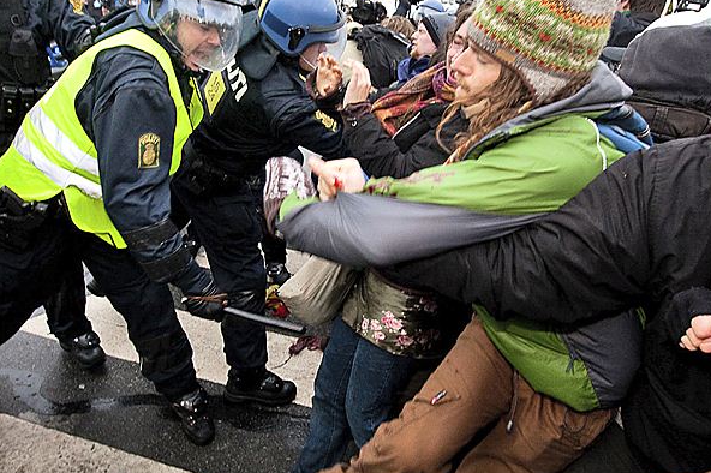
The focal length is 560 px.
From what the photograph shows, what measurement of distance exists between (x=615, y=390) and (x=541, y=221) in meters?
0.47

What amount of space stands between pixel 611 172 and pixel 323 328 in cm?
188

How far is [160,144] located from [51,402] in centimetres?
160

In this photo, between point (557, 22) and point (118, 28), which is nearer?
point (557, 22)

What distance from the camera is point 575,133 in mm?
1350

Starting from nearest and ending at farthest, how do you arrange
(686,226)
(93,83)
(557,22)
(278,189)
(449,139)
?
1. (686,226)
2. (557,22)
3. (449,139)
4. (93,83)
5. (278,189)

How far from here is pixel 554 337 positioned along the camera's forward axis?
136 cm

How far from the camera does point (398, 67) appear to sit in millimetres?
4816

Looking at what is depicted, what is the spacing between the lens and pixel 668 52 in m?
2.16

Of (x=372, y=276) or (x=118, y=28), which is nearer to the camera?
(x=372, y=276)

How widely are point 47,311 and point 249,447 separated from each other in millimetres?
1424

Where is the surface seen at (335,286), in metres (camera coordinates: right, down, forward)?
(-0.06, 0.17, 1.99)

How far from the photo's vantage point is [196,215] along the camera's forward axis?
2.99 metres

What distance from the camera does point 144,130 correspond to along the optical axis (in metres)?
2.12

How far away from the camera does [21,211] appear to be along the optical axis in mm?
2313

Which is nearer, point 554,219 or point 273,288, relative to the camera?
point 554,219

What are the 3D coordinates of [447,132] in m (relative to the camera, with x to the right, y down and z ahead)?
(0.32, -0.36, 1.89)

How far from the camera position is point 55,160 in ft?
7.56

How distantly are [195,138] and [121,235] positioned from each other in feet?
2.81

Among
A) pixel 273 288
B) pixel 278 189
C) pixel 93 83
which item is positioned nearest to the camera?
pixel 93 83

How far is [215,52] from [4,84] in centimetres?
177

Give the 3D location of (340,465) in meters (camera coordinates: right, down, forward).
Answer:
(-0.04, 0.69, 1.77)

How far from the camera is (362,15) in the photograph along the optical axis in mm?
7088
